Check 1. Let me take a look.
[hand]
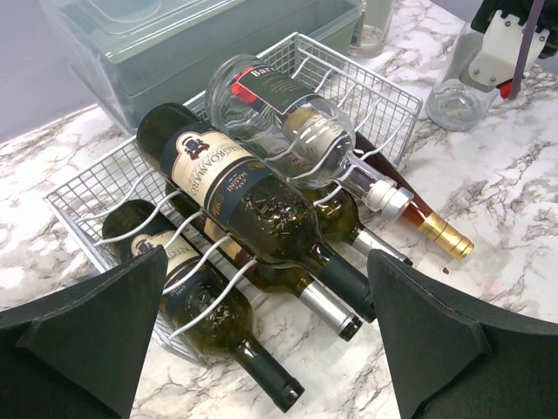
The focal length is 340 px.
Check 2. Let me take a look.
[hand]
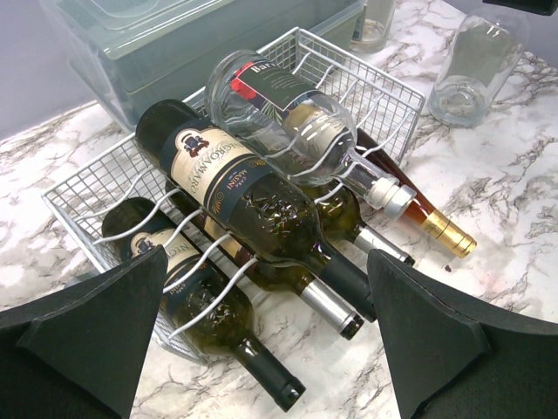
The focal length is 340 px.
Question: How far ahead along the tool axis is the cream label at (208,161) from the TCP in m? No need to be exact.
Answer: Approx. 0.15 m

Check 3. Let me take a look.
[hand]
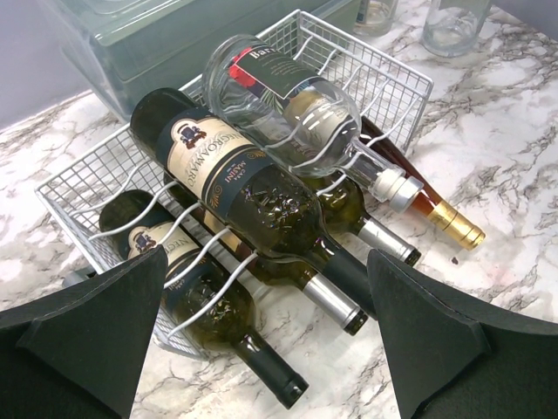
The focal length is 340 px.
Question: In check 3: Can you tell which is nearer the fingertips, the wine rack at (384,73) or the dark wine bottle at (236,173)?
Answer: The dark wine bottle

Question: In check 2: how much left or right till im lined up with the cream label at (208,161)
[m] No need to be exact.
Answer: Left by 0.06 m

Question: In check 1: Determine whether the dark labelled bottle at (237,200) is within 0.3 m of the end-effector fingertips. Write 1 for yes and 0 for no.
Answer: 1

